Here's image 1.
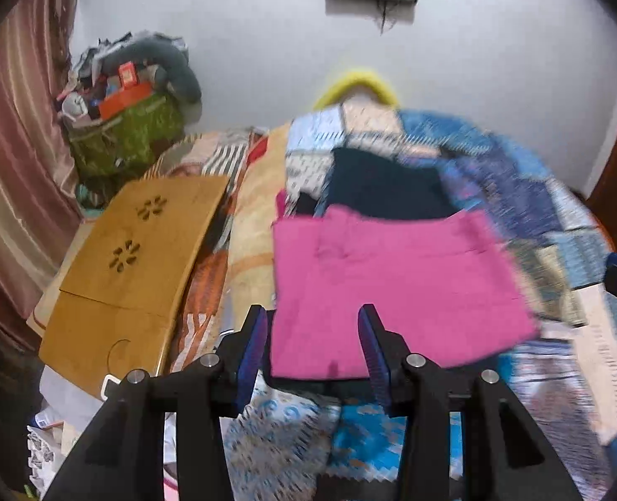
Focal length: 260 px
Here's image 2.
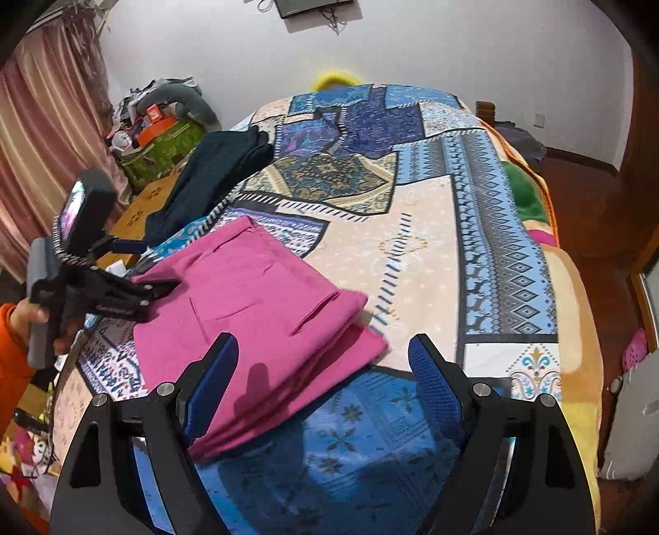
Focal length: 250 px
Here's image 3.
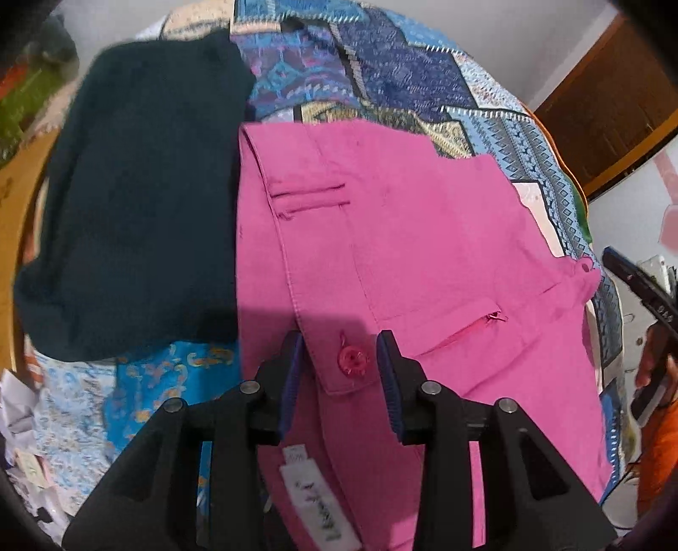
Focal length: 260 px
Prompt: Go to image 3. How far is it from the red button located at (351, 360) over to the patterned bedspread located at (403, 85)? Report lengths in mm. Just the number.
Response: 396

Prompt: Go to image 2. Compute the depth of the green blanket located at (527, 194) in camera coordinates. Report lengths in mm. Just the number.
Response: 248

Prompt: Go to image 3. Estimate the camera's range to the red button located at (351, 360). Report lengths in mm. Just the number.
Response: 122

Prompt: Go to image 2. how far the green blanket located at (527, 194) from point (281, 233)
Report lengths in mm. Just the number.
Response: 348

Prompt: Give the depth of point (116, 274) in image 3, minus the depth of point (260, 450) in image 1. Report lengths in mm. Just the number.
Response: -92

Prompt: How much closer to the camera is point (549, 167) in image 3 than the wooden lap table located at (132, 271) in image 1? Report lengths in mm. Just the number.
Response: 95

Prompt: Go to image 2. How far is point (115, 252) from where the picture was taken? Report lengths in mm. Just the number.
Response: 231

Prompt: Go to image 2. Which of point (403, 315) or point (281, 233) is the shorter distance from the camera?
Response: point (403, 315)

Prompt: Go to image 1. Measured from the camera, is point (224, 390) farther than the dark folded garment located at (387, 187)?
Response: No.

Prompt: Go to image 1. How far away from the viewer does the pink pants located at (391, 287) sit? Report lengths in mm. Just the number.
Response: 227

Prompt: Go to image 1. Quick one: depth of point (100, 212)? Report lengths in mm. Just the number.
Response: 1148

